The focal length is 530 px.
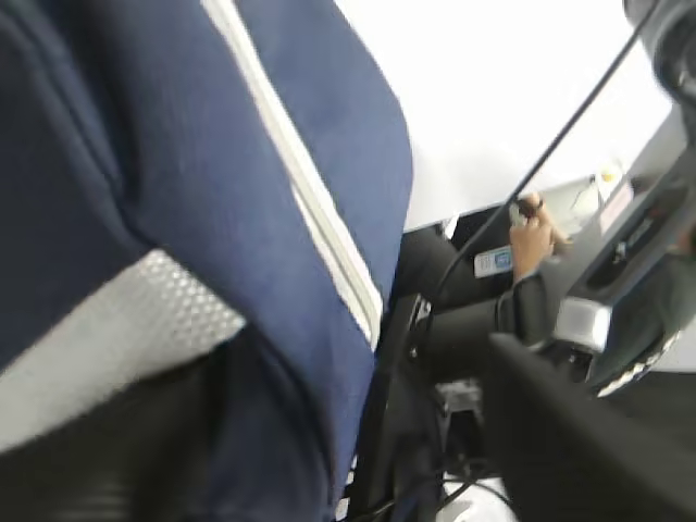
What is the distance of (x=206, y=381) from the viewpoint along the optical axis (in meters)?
0.10

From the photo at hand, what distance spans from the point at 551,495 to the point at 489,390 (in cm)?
3.1

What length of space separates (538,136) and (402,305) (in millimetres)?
302

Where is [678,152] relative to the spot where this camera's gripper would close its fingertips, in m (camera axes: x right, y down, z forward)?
(0.187, -0.087, 0.191)

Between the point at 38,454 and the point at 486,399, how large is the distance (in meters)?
0.09

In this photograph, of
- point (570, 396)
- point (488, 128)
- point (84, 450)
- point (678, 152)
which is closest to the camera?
point (84, 450)

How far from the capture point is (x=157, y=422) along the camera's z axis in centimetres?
8.3

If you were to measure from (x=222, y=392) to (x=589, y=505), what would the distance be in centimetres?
6.5

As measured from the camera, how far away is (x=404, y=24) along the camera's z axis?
684 mm

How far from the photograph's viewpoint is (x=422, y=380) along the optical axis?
56.9 centimetres

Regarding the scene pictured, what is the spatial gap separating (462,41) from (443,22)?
1.36 inches

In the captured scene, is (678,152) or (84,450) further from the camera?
(678,152)

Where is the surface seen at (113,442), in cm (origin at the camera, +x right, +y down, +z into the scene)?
(-3.1, 2.6, 7.1)

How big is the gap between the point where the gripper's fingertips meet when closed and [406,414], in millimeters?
438

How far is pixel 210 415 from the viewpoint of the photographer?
0.10m

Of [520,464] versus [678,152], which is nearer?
[520,464]

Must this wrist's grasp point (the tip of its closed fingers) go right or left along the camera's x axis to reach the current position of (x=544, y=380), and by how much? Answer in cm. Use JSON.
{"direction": "right", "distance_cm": 3.3}

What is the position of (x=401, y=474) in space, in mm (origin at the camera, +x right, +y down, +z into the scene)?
(51, 221, 514)

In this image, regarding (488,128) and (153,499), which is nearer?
(153,499)

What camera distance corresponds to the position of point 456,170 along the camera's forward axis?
762mm

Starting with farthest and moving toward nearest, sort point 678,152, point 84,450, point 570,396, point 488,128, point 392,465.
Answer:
point 488,128, point 392,465, point 678,152, point 570,396, point 84,450

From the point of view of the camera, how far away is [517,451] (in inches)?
4.17

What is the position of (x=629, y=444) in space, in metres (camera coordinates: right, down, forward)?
(0.040, 0.029, 0.077)

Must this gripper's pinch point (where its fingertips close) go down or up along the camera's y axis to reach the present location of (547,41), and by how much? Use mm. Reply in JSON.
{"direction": "up", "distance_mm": 280}

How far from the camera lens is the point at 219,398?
0.10 m

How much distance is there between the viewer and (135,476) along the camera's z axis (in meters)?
0.08

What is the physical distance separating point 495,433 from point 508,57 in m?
0.65
